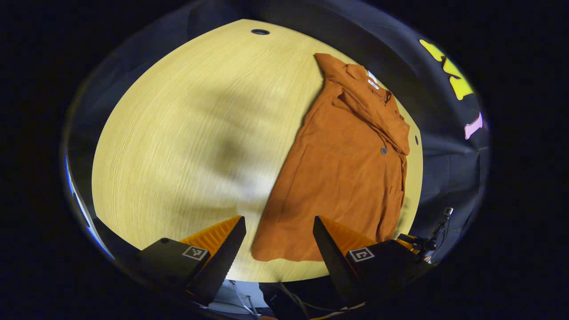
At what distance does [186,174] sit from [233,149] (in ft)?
0.270

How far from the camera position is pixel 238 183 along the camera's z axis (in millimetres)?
194

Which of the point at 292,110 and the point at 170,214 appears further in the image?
the point at 292,110

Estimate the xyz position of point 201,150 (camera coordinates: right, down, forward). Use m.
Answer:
(-0.117, -0.021, 0.180)

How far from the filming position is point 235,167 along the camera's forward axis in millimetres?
195

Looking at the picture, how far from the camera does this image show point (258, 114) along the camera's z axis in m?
0.217

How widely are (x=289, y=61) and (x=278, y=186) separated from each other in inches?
13.01

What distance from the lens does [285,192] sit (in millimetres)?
212

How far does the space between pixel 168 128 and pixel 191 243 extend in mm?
188

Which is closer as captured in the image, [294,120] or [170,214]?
[170,214]

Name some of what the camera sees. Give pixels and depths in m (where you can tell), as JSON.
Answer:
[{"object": "wooden table", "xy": [178, 133], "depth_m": 0.166}, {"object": "orange button-up garment", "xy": [342, 168]}]

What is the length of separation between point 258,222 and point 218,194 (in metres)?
0.077

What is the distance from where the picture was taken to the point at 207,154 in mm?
183

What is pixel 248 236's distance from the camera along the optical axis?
0.188 meters

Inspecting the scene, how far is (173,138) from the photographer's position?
0.163 meters

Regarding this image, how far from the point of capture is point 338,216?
0.231m

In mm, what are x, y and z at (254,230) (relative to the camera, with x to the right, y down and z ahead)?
(-44, 117, 192)
